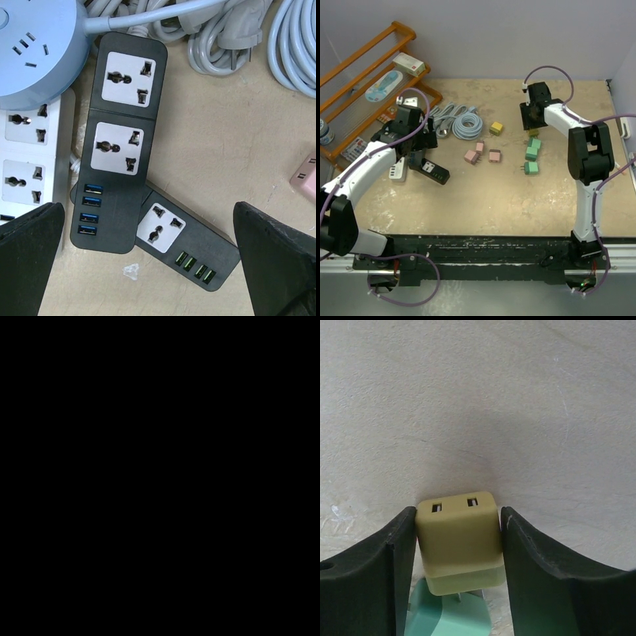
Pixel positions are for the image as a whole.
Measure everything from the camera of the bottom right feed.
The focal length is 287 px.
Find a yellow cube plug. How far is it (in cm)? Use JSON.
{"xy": [459, 541], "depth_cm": 13.4}
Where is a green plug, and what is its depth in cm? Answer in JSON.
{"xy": [441, 620], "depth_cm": 15.1}
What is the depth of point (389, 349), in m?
0.13
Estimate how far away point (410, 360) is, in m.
0.13
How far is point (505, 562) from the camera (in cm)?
12.7
